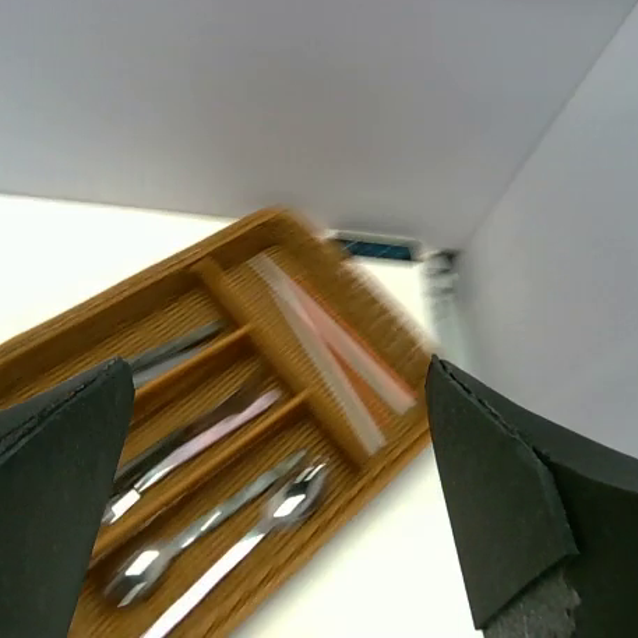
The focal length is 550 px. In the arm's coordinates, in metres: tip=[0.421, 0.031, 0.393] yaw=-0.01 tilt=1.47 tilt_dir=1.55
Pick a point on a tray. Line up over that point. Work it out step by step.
Tray: pixel (207, 282)
Spot straight below the gripper: (219, 568)
Offset right in the image ≈ -0.039 m
Offset up in the image ≈ 0.272 m
Image right, in the arm's axes = (cos(yaw), sin(yaw)) = (cos(-0.01), sin(-0.01)) = (1.000, -0.010)
Image up, in the arm's axes = (-sin(yaw), cos(yaw)) = (0.010, 1.000)
Move = offset right * image right + offset up * image up = -0.039 * (1.000, -0.010) + 0.272 * (0.010, 1.000) = (-0.036, 0.272) m
Goal = tip + move = (0.421, 0.031) + (-0.036, 0.272) = (0.385, 0.303) m
Length of the move = sqrt((-0.036)^2 + 0.272^2) = 0.274 m
Lined up to begin with (within 0.02 m)? 0.274 >= 0.02, so no
